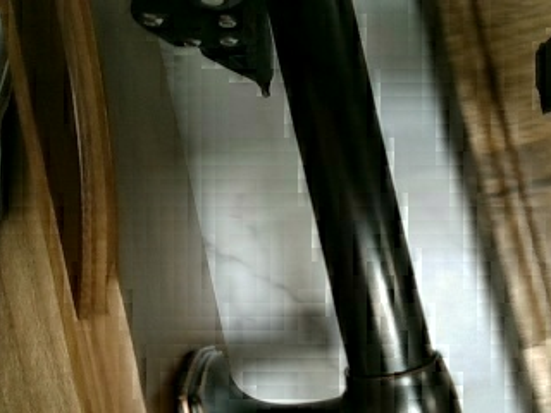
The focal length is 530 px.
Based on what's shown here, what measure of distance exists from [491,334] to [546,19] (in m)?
0.121

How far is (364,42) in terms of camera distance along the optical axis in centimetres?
20.9

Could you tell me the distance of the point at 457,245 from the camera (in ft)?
0.673

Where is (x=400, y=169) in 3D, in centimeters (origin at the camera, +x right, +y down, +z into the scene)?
(4.9, -1.5, 20.7)

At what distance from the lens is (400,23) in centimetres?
20.8

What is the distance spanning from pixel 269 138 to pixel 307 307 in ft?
0.223

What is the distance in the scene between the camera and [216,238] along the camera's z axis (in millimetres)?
210

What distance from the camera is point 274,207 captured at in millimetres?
209

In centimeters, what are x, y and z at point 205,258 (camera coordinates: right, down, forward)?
(-2.7, 2.0, 20.7)

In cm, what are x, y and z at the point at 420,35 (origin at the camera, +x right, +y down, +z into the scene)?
(5.8, -6.8, 20.8)

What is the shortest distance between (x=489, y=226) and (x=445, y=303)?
35 millimetres

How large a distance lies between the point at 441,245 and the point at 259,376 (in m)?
0.088

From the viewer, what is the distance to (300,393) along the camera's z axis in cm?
20.7

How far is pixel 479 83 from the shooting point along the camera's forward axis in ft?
0.638

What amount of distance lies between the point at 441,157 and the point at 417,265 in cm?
4.4

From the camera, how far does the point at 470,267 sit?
20.5cm

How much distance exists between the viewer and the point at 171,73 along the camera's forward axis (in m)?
0.213

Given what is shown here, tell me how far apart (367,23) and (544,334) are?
0.445 ft
